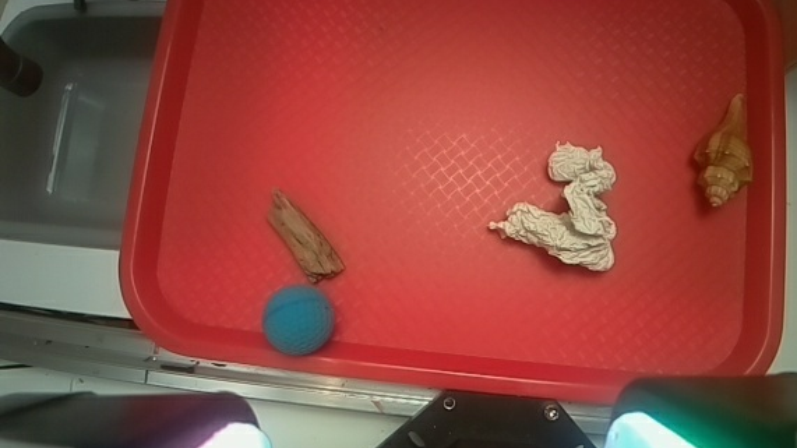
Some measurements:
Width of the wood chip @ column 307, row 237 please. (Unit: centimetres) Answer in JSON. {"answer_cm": 2.2}
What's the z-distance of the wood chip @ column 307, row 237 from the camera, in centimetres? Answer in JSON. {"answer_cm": 27.8}
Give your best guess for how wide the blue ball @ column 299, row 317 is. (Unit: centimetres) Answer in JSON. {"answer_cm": 3.9}
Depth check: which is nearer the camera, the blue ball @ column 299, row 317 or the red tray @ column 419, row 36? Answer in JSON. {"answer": "blue ball"}
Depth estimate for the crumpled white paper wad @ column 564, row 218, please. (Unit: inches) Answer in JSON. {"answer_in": 10.8}
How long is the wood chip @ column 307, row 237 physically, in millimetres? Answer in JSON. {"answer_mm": 63}
